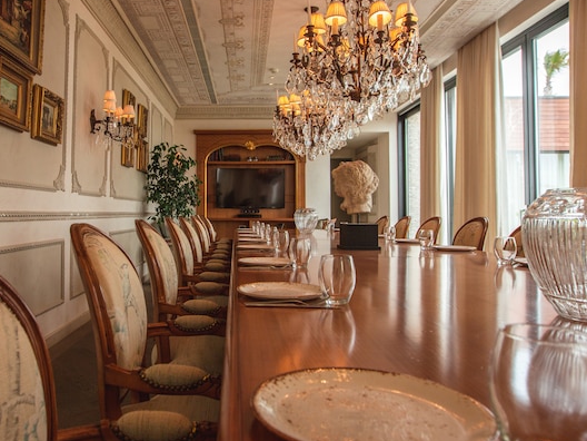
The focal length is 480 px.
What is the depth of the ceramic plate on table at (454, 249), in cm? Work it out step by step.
Edge pixels: (432, 248), (476, 248)
Real size ~ 23.1 cm
Size in pixels = 476 - 432 = 44 px
Distance = focal length * real size / size in pixels = 480 * 23.1 / 44 = 252.0 cm
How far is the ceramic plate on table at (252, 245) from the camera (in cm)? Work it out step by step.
Edge pixels: (235, 245), (271, 246)
Real size ~ 18.9 cm
Size in pixels = sqrt((271 - 235)**2 + (246 - 245)**2) = 36 px
Distance = focal length * real size / size in pixels = 480 * 18.9 / 36 = 252.0 cm
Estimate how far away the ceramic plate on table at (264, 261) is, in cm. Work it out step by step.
Edge pixels: (237, 260), (291, 262)
Real size ~ 19.3 cm
Size in pixels = sqrt((291 - 237)**2 + (262 - 260)**2) = 54 px
Distance = focal length * real size / size in pixels = 480 * 19.3 / 54 = 171.6 cm
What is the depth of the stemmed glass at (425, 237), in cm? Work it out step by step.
Edge pixels: (424, 229), (424, 248)
Real size ~ 9.7 cm
Size in pixels = 248 - 229 = 19 px
Distance = focal length * real size / size in pixels = 480 * 9.7 / 19 = 245.1 cm
